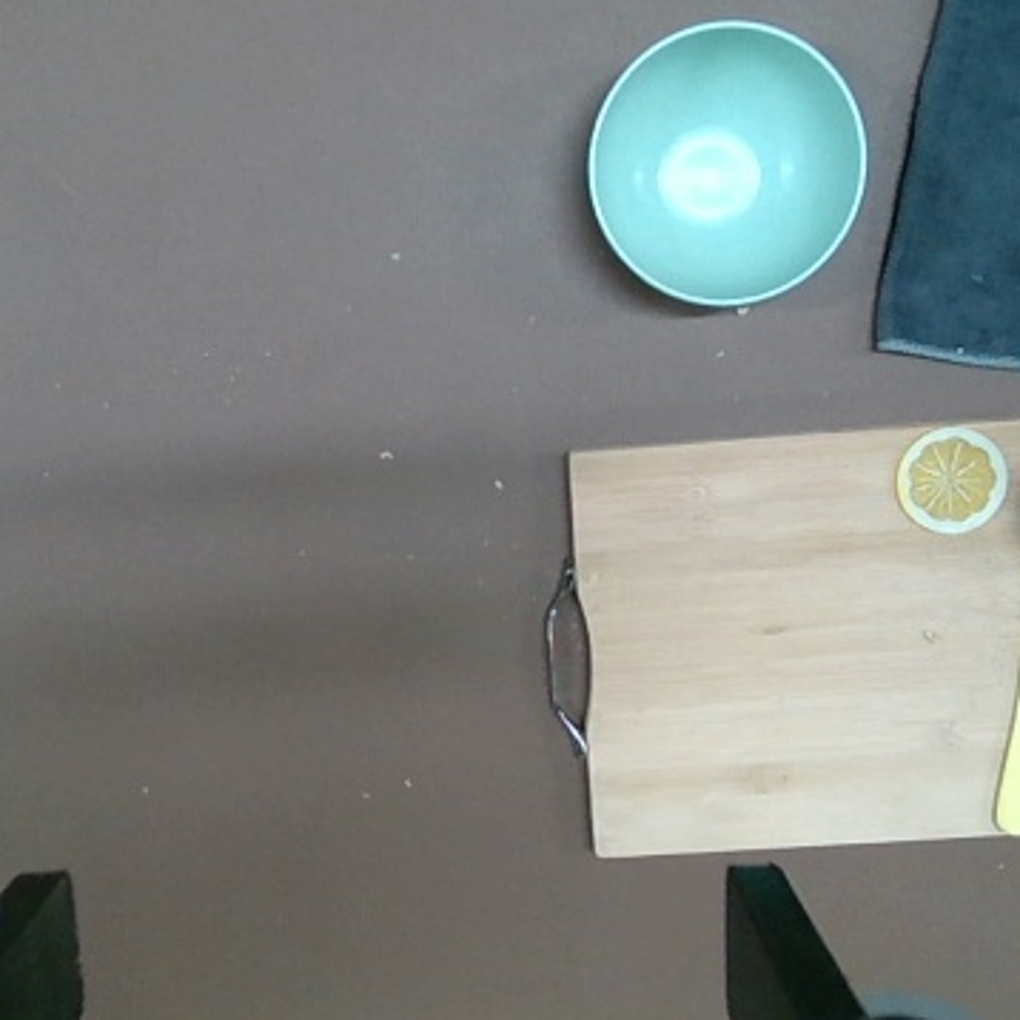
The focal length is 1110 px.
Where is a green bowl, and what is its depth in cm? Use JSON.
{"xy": [725, 169], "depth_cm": 57.4}
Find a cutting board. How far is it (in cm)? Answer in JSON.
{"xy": [856, 636], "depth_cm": 61.0}
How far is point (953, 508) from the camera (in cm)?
59.5
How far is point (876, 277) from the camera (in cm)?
58.9
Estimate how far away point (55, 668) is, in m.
0.642
